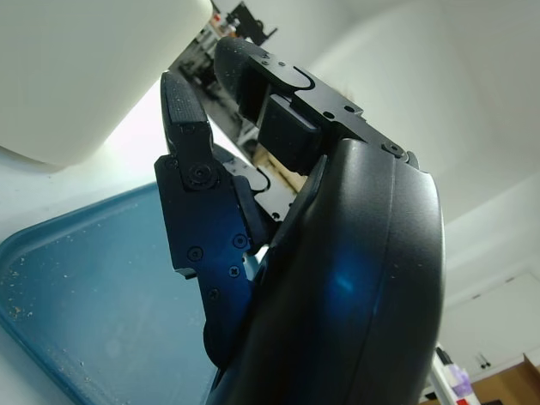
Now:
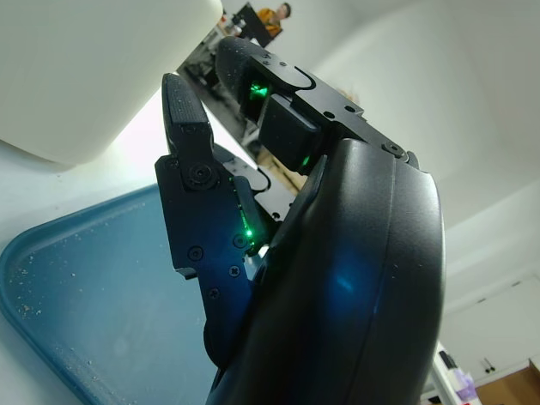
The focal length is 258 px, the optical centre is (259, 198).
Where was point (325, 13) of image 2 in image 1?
[321, 11]
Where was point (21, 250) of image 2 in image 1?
[11, 252]
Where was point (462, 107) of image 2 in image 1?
[456, 105]
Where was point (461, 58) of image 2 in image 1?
[455, 56]
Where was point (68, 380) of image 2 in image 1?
[60, 382]
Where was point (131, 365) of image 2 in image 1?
[125, 365]
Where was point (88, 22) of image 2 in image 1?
[77, 22]
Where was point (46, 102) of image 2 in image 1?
[36, 103]
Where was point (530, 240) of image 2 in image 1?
[525, 237]
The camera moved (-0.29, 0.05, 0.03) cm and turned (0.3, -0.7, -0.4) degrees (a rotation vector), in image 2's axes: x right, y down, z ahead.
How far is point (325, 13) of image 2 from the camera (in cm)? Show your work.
In image 1: (321, 11)
Lens distortion: small
Without the rotation = (321, 11) rotated by (-0.3, 0.7, 0.4) degrees = (325, 13)
Disparity in x = 325 - 325 = 0 px, too small to triangulate
Estimated depth ≈ 341.5 cm
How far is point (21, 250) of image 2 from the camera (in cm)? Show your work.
In image 1: (11, 252)
Lens distortion: small
Without the rotation = (11, 252) rotated by (-0.3, 0.7, 0.4) degrees = (16, 251)
Disparity in x = 16 - 21 = -5 px, too small to triangulate
Estimated depth ≈ 13.9 cm
